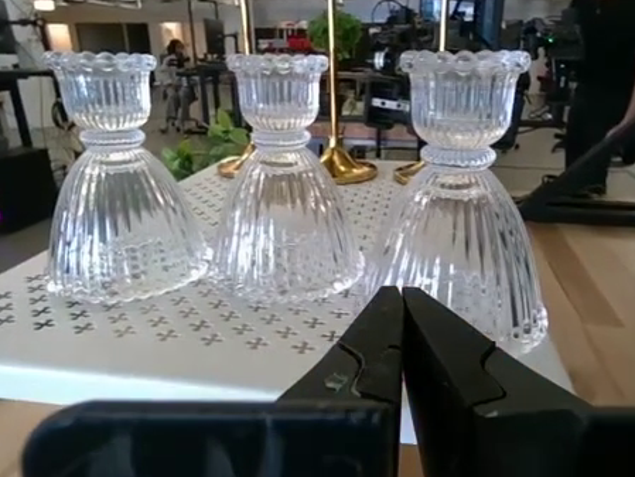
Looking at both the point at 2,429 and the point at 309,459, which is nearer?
the point at 309,459

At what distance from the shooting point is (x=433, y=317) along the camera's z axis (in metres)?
0.086

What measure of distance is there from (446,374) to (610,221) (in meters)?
0.689

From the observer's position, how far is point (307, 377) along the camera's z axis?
6.7 centimetres

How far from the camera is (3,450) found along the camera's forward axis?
0.318 metres

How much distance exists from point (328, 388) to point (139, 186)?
15.6 cm

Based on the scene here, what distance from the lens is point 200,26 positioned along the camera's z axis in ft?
11.305

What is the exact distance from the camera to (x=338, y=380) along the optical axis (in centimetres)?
6.4

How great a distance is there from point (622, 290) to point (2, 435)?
54.5 cm

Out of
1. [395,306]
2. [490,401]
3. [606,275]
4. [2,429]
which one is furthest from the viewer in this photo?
[606,275]

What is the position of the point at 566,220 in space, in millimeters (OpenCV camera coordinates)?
(361, -27, 632)

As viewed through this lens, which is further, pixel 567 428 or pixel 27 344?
pixel 27 344

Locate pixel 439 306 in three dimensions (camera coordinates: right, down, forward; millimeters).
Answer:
(25, 14, 92)

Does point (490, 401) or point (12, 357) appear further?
point (12, 357)

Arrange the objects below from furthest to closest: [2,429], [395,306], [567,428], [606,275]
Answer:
[606,275]
[2,429]
[395,306]
[567,428]

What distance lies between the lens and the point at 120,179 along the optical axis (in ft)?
0.625

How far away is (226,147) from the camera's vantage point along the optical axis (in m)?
0.543

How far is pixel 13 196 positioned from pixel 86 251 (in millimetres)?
3480

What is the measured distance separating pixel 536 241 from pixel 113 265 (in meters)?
0.518

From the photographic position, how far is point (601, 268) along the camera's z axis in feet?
1.600

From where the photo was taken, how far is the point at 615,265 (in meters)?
0.493

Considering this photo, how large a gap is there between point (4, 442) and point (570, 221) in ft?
2.199

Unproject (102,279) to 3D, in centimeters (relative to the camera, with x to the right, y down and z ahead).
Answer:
(-8.4, 1.6, 18.9)
